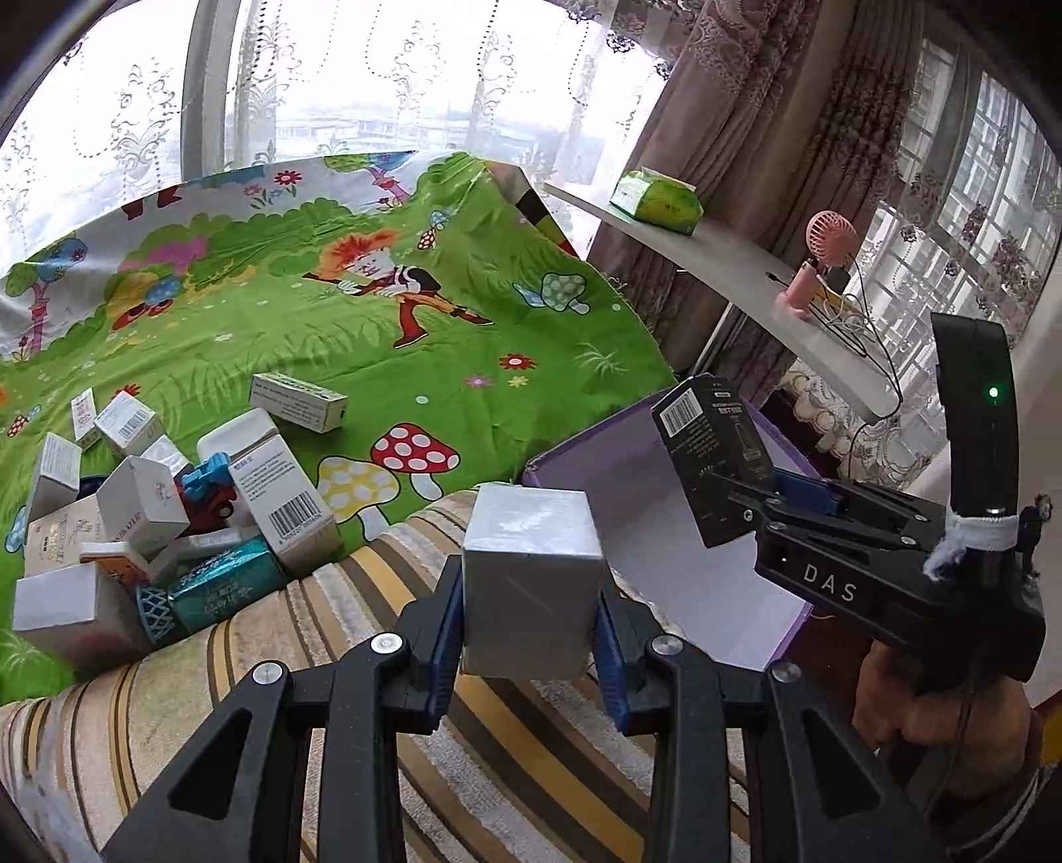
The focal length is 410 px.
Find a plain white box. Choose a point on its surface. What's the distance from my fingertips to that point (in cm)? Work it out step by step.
Where the fingertips would meet: at (522, 565), depth ≈ 13.1 cm
Plain white box: at (531, 577), depth ≈ 9.2 cm
Ahead = object depth - fingertip depth = 9.2 - 13.1 = -3.9 cm
Right of the fingertips ≈ 0.2 cm
Down from the fingertips ≈ -0.7 cm
Distance = √(ahead² + right² + down²) = √((-3.9)² + 0.2² + (-0.7)²) = 4.0 cm
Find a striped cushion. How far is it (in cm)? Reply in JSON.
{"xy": [425, 783], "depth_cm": 9.3}
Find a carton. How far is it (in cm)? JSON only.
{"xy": [664, 551], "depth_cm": 36.1}
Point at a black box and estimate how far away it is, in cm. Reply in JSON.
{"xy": [713, 458], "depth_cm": 18.1}
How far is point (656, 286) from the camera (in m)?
1.113
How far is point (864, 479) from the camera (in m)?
1.220
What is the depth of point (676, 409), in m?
0.196
